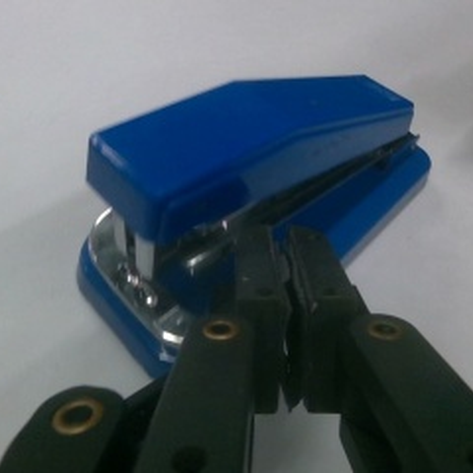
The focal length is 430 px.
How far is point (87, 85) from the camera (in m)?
0.185
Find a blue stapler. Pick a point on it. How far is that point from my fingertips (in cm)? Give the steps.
Where the fingertips would meet: pixel (273, 265), depth ~ 11.4 cm
Blue stapler: pixel (278, 152), depth ~ 9.3 cm
Ahead = object depth - fingertip depth = 9.3 - 11.4 = -2.1 cm
Right of the fingertips ~ 0.0 cm
Down from the fingertips ~ -2.6 cm
Distance = sqrt(ahead**2 + right**2 + down**2) = sqrt((-2.1)**2 + 0.0**2 + (-2.6)**2) = 3.3 cm
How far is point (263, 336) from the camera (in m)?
0.074
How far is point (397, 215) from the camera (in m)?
0.159
